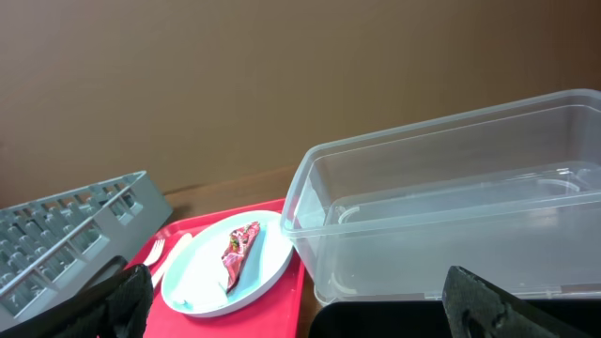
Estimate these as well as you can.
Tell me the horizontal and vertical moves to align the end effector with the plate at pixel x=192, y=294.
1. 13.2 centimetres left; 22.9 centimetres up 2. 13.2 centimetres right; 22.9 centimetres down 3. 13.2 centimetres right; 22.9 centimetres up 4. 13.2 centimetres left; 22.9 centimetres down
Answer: 4. 13.2 centimetres left; 22.9 centimetres down
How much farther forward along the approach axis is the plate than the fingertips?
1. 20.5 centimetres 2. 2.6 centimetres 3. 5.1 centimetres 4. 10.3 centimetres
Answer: 1. 20.5 centimetres
